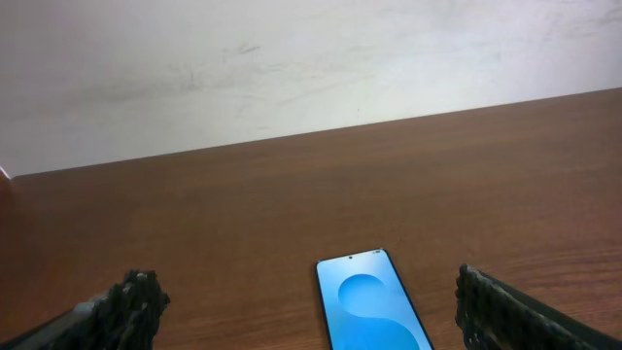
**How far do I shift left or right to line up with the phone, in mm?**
Right: 51mm.

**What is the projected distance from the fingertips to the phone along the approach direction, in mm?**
116mm.

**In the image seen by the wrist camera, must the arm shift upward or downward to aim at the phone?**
Down.

